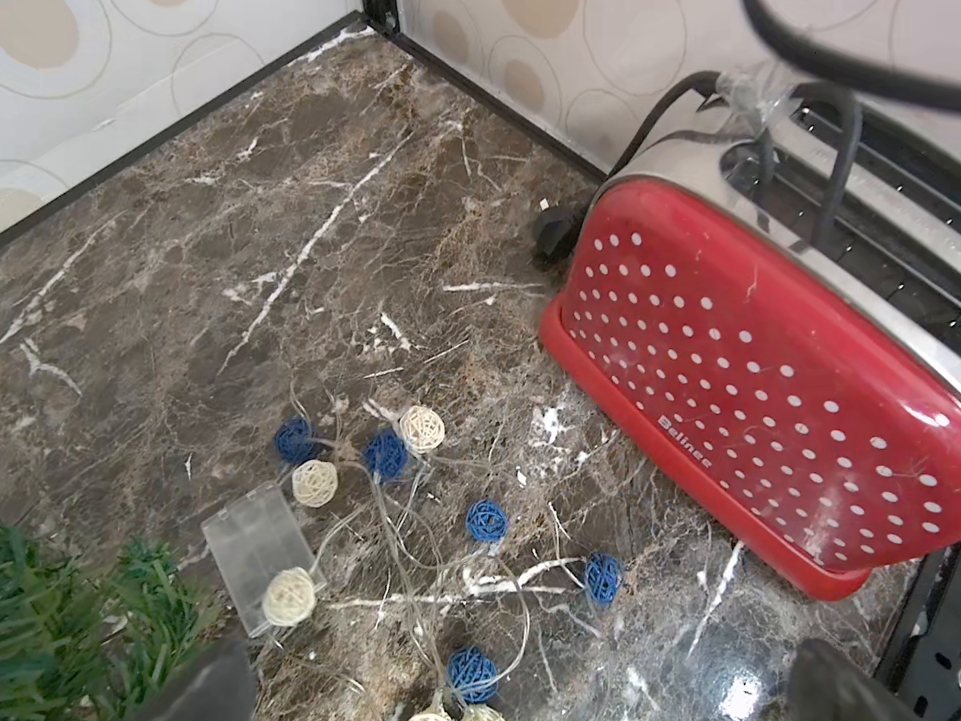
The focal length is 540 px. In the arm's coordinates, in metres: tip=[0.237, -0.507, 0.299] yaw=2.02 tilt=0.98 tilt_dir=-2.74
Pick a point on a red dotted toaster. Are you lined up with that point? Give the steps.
Red dotted toaster: pixel (782, 398)
Going straight down, the gripper lands at: (490, 678)
Gap right in the image ≈ 0.141 m
Gap up in the image ≈ 0.114 m
Image right, in the arm's axes = (cos(yaw), sin(yaw)) = (cos(2.02), sin(2.02)) = (-0.434, 0.901)
Image up, in the arm's axes = (-sin(yaw), cos(yaw)) = (-0.901, -0.434)
Move = gap right * image right + gap up * image up = 0.141 * (-0.434, 0.901) + 0.114 * (-0.901, -0.434) = (-0.164, 0.078) m
Goal = tip + move = (0.237, -0.507) + (-0.164, 0.078) = (0.073, -0.429) m
Length of the move = sqrt((-0.164)^2 + 0.078^2) = 0.182 m
Lined up (within 0.02 m)? 0.182 >= 0.02, so no
